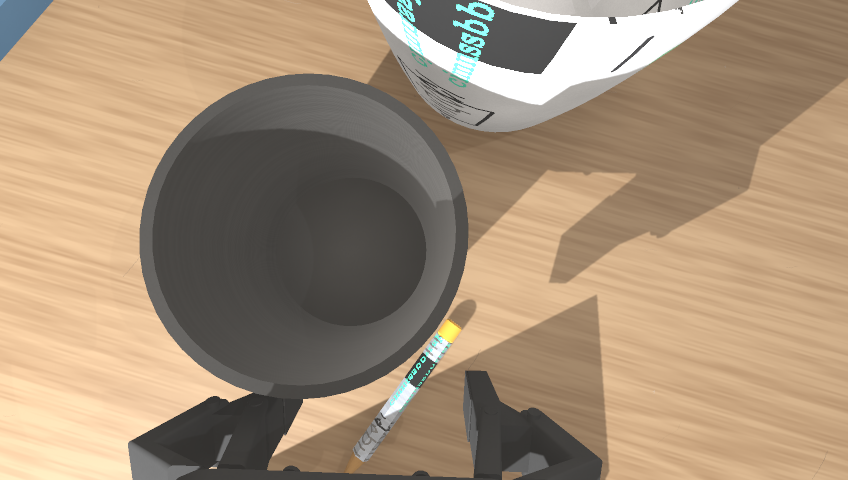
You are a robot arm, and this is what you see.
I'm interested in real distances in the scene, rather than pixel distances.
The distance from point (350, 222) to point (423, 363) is 8.5 centimeters.
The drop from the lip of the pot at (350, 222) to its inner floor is 9.0 centimeters.
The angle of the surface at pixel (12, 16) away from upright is 0 deg.
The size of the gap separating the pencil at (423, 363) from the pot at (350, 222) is 1.8 centimeters.
